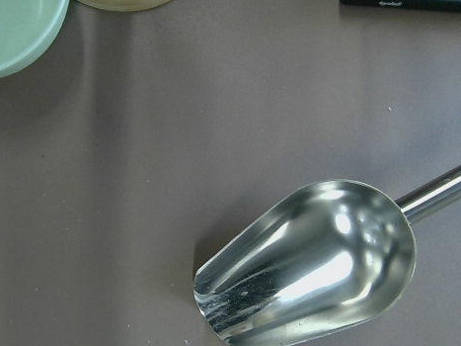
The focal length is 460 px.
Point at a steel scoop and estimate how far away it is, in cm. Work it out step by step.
Location: (311, 266)
Edge pixels: (328, 181), (374, 315)
Apparent span = sqrt((374 - 328)^2 + (315 - 181)^2) = 142 px
True span ≈ 9.4 cm
Distance from the camera = focal length * true span / apparent span = 460 * 9.4 / 142 = 30.5 cm
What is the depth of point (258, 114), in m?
0.331
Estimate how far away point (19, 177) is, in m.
0.331
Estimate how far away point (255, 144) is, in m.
0.332
